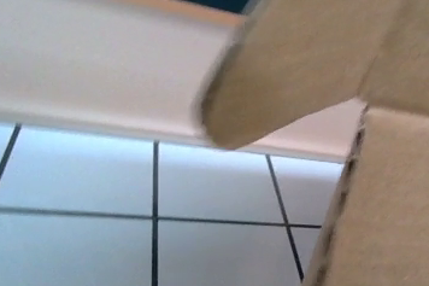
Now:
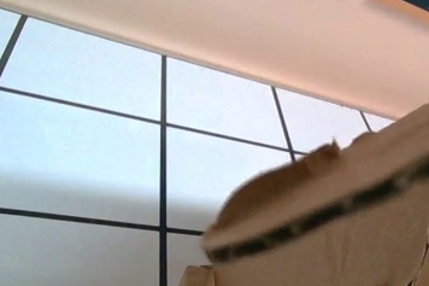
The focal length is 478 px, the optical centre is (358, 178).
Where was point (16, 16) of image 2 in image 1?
[10, 127]
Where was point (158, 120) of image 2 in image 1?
[149, 214]
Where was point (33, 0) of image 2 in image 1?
[27, 105]
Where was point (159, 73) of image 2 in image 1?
[151, 161]
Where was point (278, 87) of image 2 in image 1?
[272, 154]
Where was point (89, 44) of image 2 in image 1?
[82, 142]
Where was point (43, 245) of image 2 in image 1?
out of view
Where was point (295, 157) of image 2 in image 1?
[292, 230]
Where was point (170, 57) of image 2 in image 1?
[163, 140]
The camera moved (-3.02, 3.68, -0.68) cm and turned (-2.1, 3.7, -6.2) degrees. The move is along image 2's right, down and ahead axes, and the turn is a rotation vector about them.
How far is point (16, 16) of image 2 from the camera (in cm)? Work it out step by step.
Same point in image 1: (10, 127)
Lens distortion: too large to triangulate
Estimated depth ≈ 34.8 cm
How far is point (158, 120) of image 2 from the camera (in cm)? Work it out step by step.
Same point in image 1: (149, 214)
Lens distortion: small
Corrected for the turn = (149, 214) rotated by (2.1, -3.7, 6.2) degrees = (110, 172)
Parallax in y = 172 - 120 = 52 px
Pixels from centre = 172 - 178 = -6 px
Depth = (focal length · move down - pixels from centre · move ahead) / parallax = (478 · 3.68 - (-6) · (-0.68)) / 52 = (1759.04 - 4.08) / 52 = 1754.96 / 52 = 33.7 cm
